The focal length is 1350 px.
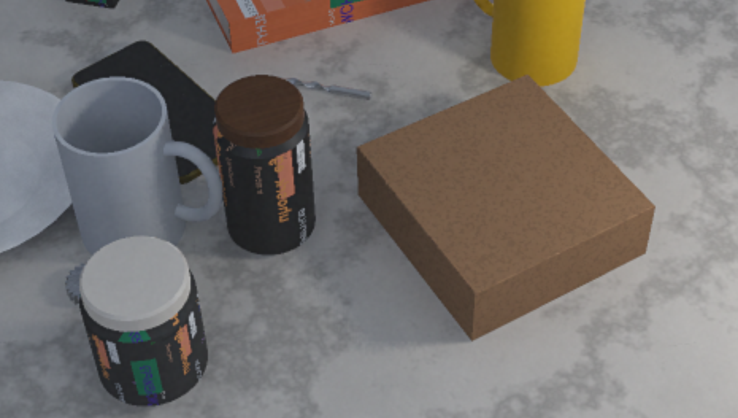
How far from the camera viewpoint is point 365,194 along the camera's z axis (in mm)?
992

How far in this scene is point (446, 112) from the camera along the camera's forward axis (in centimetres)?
99.1

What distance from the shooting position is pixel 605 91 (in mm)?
1079

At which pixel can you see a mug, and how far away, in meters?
(534,3), 1.020 meters

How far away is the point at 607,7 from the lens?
1.148 m

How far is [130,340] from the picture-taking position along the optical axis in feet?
2.725

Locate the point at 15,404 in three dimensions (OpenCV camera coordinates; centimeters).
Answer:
(-23.0, 12.7, 89.4)

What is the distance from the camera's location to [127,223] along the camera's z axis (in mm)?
934

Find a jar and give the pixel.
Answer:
(265, 164)

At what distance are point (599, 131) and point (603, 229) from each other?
0.516 ft

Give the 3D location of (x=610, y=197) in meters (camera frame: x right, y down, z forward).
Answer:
(0.168, -0.008, 0.932)

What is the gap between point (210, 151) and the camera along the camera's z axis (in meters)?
1.030

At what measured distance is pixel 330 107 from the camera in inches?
42.19
